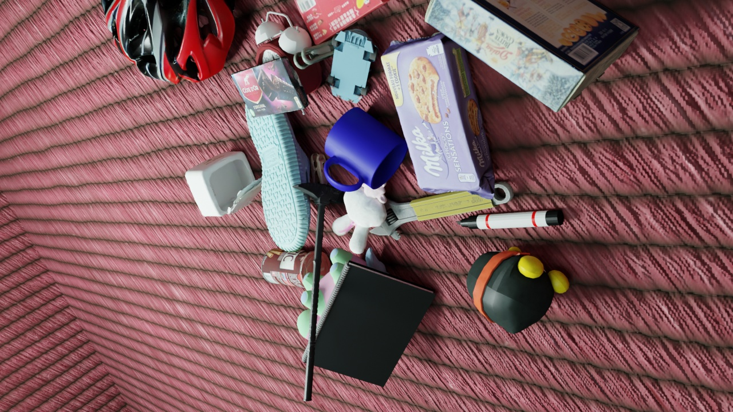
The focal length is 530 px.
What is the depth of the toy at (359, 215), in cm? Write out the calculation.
Endpoints: (384, 184), (358, 254)
Real size ≈ 11.2 cm
Apparent size = √((384 − 358)² + (254 − 184)²) = 75 px
Depth = focal length × real size / apparent size = 530 × 11.2 / 75 = 79.1 cm
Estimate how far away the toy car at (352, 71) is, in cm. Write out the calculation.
Endpoints: (359, 29), (341, 98)
Real size ≈ 9.5 cm
Apparent size = √((359 − 341)² + (98 − 29)²) = 71 px
Depth = focal length × real size / apparent size = 530 × 9.5 / 71 = 70.9 cm
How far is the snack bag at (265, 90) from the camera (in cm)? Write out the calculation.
Endpoints: (242, 98), (299, 79)
Real size ≈ 8.6 cm
Apparent size = √((299 − 242)² + (98 − 79)²) = 60 px
Depth = focal length × real size / apparent size = 530 × 8.6 / 60 = 76.0 cm
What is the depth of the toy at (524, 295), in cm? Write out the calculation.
Endpoints: (471, 266), (548, 309)
Real size ≈ 11.2 cm
Apparent size = √((548 − 471)² + (309 − 266)²) = 88 px
Depth = focal length × real size / apparent size = 530 × 11.2 / 88 = 67.5 cm
